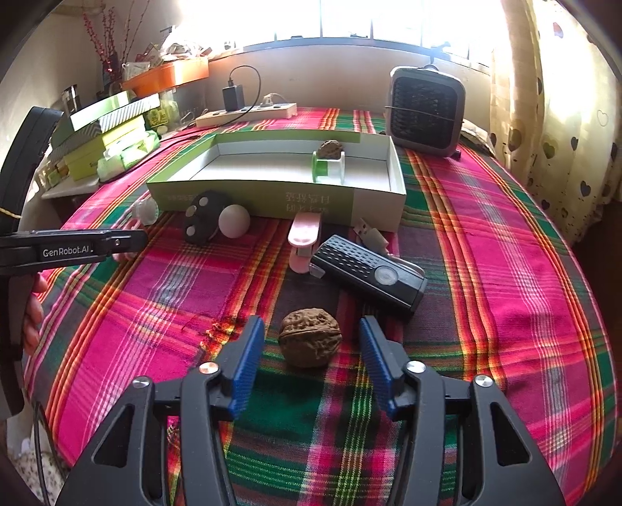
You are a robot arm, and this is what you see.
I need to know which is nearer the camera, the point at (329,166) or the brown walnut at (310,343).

The brown walnut, by the look of it.

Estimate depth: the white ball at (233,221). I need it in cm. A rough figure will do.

The white ball at (233,221) sits about 17 centimetres away.

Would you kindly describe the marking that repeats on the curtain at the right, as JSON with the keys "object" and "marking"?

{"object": "curtain", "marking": "hearts"}

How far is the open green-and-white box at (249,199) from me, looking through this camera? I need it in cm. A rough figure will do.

18 centimetres, roughly.

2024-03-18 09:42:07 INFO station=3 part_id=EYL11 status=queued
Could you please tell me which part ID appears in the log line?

The part ID in the log line is EYL11.

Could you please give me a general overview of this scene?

A robotic gripper reaches over a table covered with a colourful plaid cloth, where several small objects and an open box are laid out. Behind the table there is a bright window, with a curtain on the right and stacked boxes on the left. A hand and another dark device can be seen at the left edge.

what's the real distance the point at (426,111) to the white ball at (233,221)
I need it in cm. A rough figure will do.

About 29 centimetres.

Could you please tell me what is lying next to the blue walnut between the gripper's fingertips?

The walnut between the fingertips is actually brown rather than blue, and a dark device with a grille lies just behind it.

